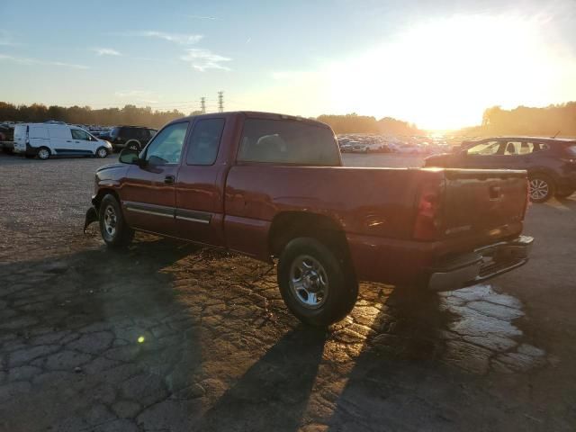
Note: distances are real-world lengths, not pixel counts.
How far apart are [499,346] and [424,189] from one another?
4.88 feet

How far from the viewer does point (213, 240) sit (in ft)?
14.5

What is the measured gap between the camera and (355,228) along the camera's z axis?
320cm

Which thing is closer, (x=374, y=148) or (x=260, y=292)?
(x=260, y=292)

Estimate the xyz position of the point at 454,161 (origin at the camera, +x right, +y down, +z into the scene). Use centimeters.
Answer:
(446, -146, 1142)

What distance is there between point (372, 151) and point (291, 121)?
4446 cm

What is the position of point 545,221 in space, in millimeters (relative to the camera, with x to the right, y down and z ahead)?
(5041, 114, 8305)

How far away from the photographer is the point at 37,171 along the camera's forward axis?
16422mm

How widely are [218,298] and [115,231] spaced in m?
2.46

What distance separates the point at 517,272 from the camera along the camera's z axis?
5.26 metres

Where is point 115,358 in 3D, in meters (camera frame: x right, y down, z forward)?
(-1.24, 1.02, 3.04)

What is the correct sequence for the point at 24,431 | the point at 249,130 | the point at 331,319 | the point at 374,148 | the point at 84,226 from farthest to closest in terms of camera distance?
the point at 374,148
the point at 84,226
the point at 249,130
the point at 331,319
the point at 24,431

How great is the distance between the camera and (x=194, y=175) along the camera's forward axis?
454 centimetres

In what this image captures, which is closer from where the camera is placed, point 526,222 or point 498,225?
point 498,225

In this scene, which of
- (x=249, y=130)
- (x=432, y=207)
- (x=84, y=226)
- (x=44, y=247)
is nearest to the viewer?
(x=432, y=207)

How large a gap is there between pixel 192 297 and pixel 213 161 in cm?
140

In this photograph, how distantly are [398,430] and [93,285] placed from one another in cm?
351

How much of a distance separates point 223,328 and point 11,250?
387 cm

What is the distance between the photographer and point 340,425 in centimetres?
237

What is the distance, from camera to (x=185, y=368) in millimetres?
2924

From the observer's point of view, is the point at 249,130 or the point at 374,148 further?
the point at 374,148

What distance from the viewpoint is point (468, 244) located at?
3225 millimetres

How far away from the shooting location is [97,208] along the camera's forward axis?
21.3 feet
